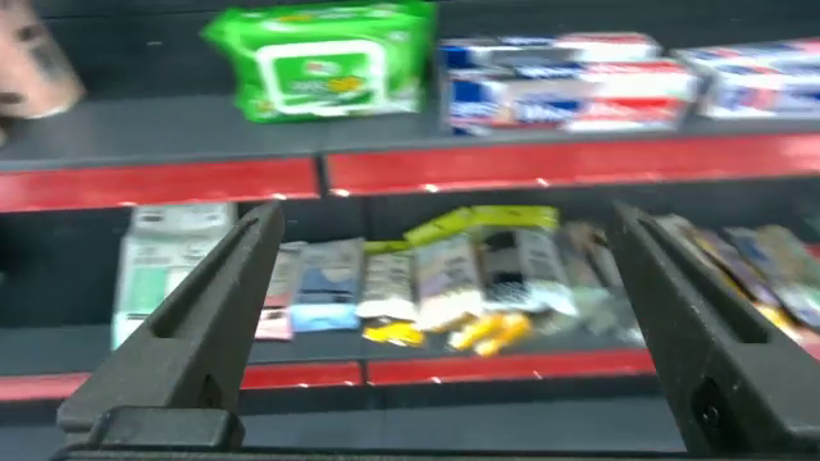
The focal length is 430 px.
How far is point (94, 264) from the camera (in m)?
0.875
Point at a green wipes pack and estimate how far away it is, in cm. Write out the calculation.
Pixel: (326, 58)
Endpoints: (234, 66), (426, 54)
Size in the image = sqrt((426 - 234)^2 + (66 - 54)^2) = 192 px
Real size ≈ 18.7 cm
Distance = focal length * real size / size in the image = 430 * 18.7 / 192 = 41.9 cm
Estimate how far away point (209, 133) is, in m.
0.446
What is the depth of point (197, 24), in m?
0.593
